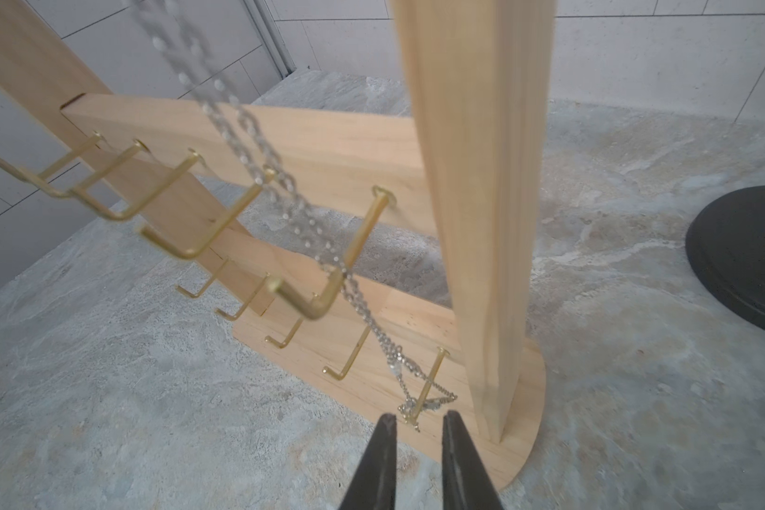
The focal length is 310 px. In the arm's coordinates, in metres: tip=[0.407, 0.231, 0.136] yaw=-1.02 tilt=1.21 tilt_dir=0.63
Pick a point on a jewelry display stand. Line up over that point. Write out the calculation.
Jewelry display stand: at (472, 191)
Where the gripper would land: (464, 487)
Offset right in the image ≈ 0.024 m
Offset up in the image ≈ 0.012 m
Image right, in the arm's axes = (cos(yaw), sin(yaw)) = (cos(-1.02), sin(-1.02)) = (0.523, -0.852)
Image up, in the arm's axes = (-sin(yaw), cos(yaw)) = (0.852, 0.523)
Move = offset right × image right + offset up × image up = 0.024 × (0.523, -0.852) + 0.012 × (0.852, 0.523) = (0.023, -0.014) m
New position = tip + move = (0.407, 0.231) + (0.023, -0.014) = (0.430, 0.217) m
Length of the move = √(0.023² + (-0.014)²) = 0.027 m
Already lined up (within 0.02 m)? 0.027 ≥ 0.02, so no
